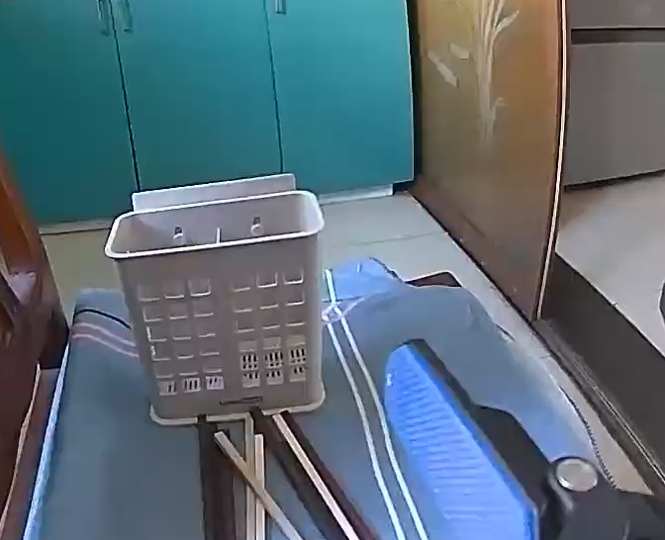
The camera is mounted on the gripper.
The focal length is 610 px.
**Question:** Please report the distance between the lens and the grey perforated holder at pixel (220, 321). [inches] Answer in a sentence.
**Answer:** The distance between the lens and the grey perforated holder at pixel (220, 321) is 16in.

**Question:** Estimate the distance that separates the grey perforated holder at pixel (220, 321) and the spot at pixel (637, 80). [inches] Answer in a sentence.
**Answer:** The distance from the grey perforated holder at pixel (220, 321) to the spot at pixel (637, 80) is 72in.

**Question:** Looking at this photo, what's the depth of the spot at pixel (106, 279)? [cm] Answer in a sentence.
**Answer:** Looking through the camera, the spot at pixel (106, 279) is about 147cm away.

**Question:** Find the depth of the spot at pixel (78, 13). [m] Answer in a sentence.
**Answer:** The z-distance from the camera to the spot at pixel (78, 13) is 1.40m.

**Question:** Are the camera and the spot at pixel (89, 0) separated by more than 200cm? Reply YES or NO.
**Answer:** NO.

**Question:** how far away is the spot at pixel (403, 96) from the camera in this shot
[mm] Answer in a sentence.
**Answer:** The distance from the camera to the spot at pixel (403, 96) is 1745mm.

